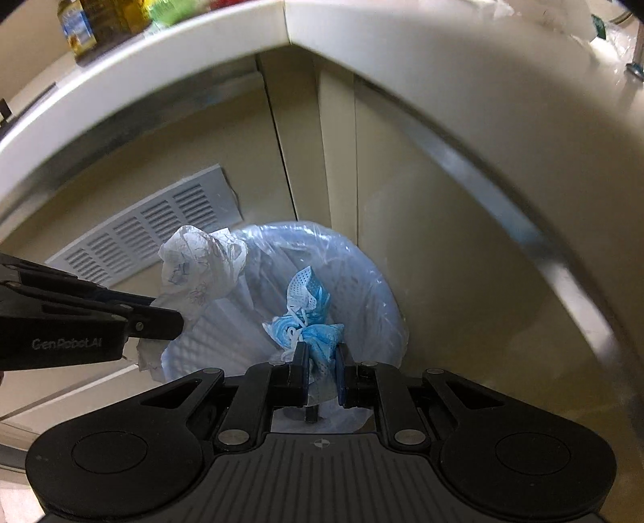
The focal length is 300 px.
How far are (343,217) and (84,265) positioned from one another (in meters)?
0.30

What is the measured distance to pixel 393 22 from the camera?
8.0 centimetres

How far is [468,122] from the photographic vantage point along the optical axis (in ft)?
0.26

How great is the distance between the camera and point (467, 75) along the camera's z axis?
67mm

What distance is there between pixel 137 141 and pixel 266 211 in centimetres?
16.8

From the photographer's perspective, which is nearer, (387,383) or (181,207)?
(387,383)

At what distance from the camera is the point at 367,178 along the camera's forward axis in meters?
0.22

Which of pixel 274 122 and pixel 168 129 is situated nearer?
pixel 168 129

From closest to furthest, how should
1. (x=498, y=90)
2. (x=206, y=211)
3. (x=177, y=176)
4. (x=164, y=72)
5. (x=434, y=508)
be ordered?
(x=434, y=508)
(x=498, y=90)
(x=164, y=72)
(x=177, y=176)
(x=206, y=211)

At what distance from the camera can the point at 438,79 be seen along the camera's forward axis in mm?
79

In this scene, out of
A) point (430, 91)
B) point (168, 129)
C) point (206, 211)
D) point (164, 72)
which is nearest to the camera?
point (430, 91)

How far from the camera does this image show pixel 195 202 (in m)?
0.28

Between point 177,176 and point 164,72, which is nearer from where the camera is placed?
point 164,72

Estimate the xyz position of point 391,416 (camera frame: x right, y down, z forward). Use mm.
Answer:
(17, 33, 63)

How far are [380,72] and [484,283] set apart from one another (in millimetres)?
110

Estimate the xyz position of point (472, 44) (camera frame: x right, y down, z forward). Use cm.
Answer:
(4.6, -6.9, 6.0)

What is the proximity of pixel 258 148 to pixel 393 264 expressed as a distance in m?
0.17

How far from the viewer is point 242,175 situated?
282 millimetres

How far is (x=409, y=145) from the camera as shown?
0.473 ft

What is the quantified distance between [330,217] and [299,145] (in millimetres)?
123

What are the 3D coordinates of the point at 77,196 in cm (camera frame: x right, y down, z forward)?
(-21.9, -7.2, 20.1)

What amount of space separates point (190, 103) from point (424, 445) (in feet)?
0.83

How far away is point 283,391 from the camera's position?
0.09 metres
